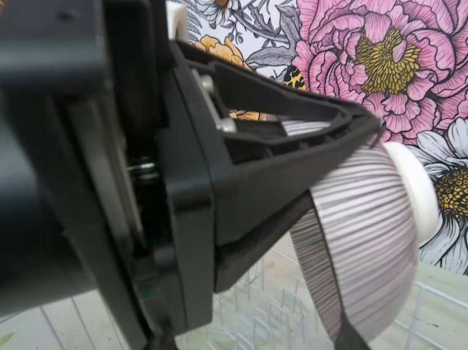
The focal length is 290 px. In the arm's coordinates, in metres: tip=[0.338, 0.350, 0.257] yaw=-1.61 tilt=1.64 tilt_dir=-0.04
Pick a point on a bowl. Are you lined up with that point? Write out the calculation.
Bowl: at (365, 222)
Going straight down, the gripper lands at: (251, 341)
Error right in the picture ≈ 0.039 m
Error up in the picture ≈ 0.018 m
Picture right, in the arm's axes = (cos(yaw), sin(yaw)) = (cos(-1.61), sin(-1.61)) = (-0.039, -0.999)
Picture up, in the arm's axes = (-sin(yaw), cos(yaw)) = (0.999, -0.039)
Move = error right · picture right + error up · picture up = 0.039 · (-0.039, -0.999) + 0.018 · (0.999, -0.039) = (0.016, -0.040) m
New position = tip + move = (0.338, 0.350) + (0.016, -0.040) = (0.354, 0.310) m
Distance to move = √(0.016² + (-0.040)²) = 0.043 m
Lined up (within 0.02 m)? 0.043 ≥ 0.02, so no
